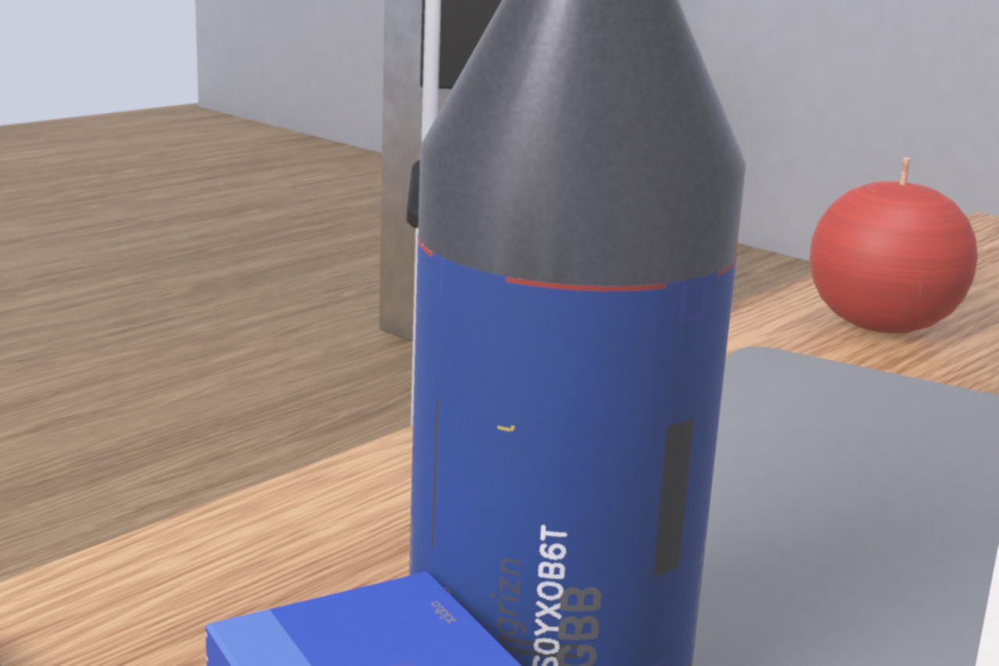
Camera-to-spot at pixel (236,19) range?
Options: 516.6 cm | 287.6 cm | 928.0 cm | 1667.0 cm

516.6 cm

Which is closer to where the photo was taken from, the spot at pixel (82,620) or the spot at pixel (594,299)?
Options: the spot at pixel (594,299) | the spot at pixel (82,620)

the spot at pixel (594,299)

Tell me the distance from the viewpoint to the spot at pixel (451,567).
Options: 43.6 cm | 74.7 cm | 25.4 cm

25.4 cm

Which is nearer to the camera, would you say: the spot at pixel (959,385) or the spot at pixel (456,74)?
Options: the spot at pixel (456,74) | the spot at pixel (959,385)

the spot at pixel (959,385)

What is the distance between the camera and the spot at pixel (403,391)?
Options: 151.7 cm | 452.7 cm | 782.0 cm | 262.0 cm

262.0 cm

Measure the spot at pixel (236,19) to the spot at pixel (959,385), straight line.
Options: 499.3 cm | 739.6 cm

499.3 cm

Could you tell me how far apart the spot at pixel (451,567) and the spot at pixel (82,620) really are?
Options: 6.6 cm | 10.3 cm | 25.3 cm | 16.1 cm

10.3 cm

